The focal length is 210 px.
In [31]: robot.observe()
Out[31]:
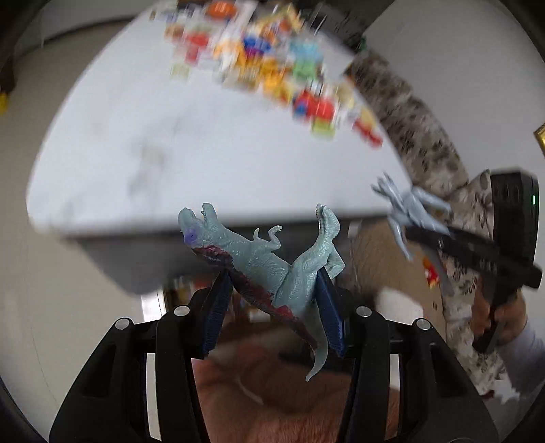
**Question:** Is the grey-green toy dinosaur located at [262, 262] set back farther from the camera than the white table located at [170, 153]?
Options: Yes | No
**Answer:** No

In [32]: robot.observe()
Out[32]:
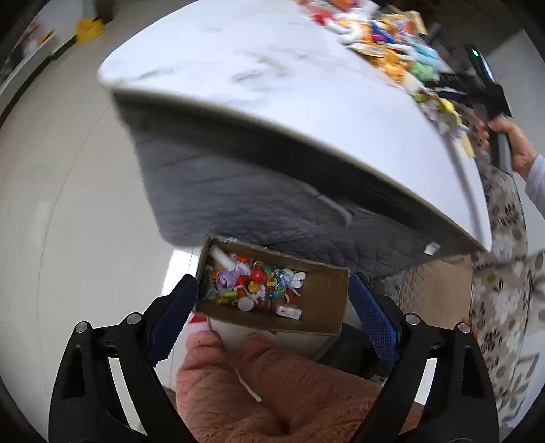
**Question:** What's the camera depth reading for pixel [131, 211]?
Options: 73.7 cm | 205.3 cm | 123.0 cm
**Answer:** 73.7 cm

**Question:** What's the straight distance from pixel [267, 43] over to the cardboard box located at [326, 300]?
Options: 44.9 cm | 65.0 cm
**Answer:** 65.0 cm

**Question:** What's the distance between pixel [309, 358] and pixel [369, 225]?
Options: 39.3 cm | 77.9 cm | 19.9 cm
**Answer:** 77.9 cm

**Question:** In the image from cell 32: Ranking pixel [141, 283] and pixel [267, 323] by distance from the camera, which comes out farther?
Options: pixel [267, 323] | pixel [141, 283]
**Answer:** pixel [141, 283]

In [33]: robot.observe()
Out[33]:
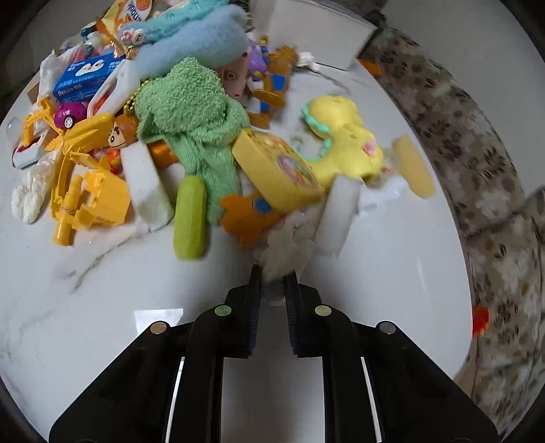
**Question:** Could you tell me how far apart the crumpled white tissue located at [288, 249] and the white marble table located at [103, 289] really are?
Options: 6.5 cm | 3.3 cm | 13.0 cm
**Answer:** 13.0 cm

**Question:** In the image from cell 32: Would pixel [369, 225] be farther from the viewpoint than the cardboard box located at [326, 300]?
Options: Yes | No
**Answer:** No

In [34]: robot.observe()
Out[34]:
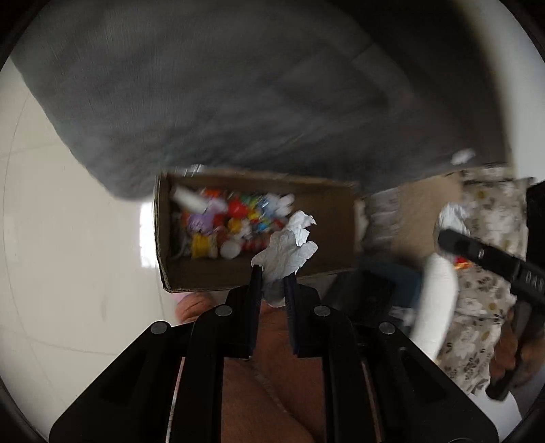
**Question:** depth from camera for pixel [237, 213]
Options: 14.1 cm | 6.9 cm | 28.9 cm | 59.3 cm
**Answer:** 59.3 cm

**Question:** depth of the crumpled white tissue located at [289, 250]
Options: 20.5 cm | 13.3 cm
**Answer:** 13.3 cm

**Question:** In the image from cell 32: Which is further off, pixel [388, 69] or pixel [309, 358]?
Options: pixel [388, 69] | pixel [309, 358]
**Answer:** pixel [309, 358]

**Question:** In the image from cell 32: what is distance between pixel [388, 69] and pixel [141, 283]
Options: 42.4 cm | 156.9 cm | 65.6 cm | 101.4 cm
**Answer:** 101.4 cm

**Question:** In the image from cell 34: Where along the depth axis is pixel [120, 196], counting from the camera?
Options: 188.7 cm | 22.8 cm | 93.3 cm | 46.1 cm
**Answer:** 46.1 cm

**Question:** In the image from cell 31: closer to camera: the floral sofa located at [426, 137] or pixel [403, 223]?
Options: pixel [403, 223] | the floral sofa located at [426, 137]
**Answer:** pixel [403, 223]

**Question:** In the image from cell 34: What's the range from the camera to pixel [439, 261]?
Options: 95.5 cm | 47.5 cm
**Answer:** 47.5 cm

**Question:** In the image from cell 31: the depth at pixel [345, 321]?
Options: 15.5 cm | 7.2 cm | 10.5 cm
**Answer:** 7.2 cm

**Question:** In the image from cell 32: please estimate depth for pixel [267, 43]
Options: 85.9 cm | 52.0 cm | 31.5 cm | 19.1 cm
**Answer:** 19.1 cm

